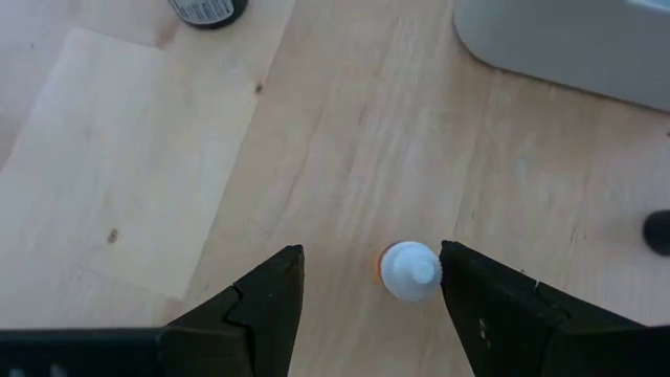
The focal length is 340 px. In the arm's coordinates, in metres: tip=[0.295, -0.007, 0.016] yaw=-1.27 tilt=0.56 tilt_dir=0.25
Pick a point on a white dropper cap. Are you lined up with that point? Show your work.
White dropper cap: pixel (410, 267)
Where the gripper would land: (362, 253)
Error right in the image ≈ 0.011 m
Error up in the image ≈ -0.005 m
Image right, in the arm's axes = (cos(yaw), sin(yaw)) = (cos(-1.27), sin(-1.27)) = (0.296, -0.955)
Image up, in the arm's axes = (-sin(yaw), cos(yaw)) = (0.955, 0.296)
Move = error right × image right + error up × image up = 0.011 × (0.296, -0.955) + (-0.005) × (0.955, 0.296) = (-0.002, -0.012) m
Target = tip + move = (0.295, -0.007) + (-0.002, -0.012) = (0.293, -0.019) m
Length of the move = √((-0.002)² + (-0.012)²) = 0.012 m
Lined up (within 0.02 m)? 0.012 < 0.02, so yes
